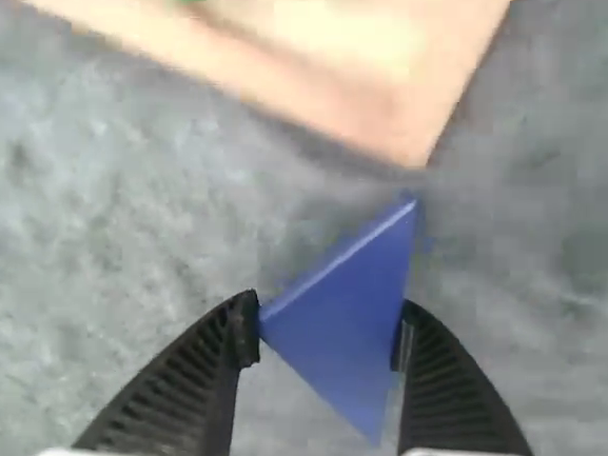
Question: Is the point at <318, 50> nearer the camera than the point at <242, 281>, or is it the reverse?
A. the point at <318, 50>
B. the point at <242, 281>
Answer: A. the point at <318, 50>

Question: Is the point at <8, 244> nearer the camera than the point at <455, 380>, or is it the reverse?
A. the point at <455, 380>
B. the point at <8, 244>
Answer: A. the point at <455, 380>

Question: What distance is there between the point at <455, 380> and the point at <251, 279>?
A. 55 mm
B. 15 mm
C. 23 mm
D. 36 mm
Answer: A. 55 mm

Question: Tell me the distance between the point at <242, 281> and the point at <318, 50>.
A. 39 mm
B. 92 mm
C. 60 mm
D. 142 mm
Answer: C. 60 mm

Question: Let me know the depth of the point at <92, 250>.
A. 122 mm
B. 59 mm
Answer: A. 122 mm

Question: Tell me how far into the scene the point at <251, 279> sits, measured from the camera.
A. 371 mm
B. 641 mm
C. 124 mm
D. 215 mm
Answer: C. 124 mm

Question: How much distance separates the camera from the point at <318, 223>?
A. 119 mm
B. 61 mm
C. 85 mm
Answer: A. 119 mm

